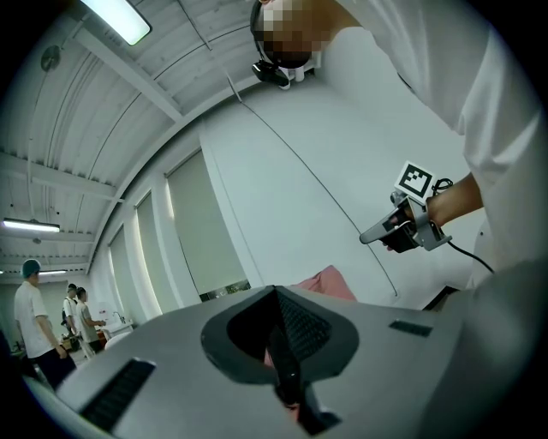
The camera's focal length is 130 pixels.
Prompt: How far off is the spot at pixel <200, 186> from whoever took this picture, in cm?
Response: 134.8 cm

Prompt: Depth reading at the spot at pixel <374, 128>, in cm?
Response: 86.2 cm

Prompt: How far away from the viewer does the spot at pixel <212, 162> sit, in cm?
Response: 109.5 cm

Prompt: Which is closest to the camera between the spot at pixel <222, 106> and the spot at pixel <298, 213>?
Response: the spot at pixel <298, 213>

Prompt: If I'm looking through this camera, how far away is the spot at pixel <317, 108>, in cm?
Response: 98.8 cm

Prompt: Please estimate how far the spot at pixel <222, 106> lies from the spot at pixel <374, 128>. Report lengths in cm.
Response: 166.6 cm

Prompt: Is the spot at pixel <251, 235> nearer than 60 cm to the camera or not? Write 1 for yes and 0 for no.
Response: 0

